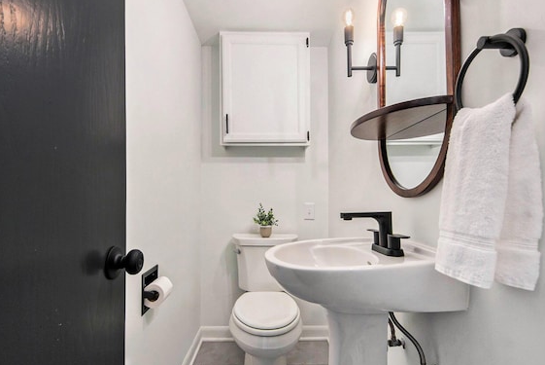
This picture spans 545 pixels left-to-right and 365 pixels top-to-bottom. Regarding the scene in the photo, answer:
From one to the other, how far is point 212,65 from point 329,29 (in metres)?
0.90

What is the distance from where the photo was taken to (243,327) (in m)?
1.26

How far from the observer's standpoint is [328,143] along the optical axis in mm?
2056

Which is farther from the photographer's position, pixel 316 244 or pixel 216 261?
pixel 216 261

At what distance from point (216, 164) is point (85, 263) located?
1593mm

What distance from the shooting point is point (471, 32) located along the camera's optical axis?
684mm

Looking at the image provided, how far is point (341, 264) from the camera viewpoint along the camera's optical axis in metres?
1.04

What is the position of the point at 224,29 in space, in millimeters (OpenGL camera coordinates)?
(-335, 1067, -1873)

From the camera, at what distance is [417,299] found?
67 cm

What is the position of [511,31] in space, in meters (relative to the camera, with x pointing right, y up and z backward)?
(0.48, 0.30, -0.54)

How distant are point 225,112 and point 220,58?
39 centimetres

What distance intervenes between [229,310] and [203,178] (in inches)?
39.7

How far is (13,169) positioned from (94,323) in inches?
12.2

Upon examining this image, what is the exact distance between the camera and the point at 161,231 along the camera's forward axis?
4.01 ft

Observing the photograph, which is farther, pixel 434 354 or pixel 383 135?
pixel 383 135

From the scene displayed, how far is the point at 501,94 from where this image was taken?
586mm

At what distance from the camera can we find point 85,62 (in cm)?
47

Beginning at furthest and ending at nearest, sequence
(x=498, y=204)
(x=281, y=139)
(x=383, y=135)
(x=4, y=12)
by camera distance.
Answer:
1. (x=281, y=139)
2. (x=383, y=135)
3. (x=498, y=204)
4. (x=4, y=12)

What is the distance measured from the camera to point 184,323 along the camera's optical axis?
5.06ft

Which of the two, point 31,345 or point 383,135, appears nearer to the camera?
point 31,345

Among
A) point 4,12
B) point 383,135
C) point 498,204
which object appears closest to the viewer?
point 4,12

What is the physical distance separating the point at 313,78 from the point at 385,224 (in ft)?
4.91

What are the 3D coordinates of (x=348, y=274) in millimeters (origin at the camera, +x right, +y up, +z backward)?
(189, -231, -657)
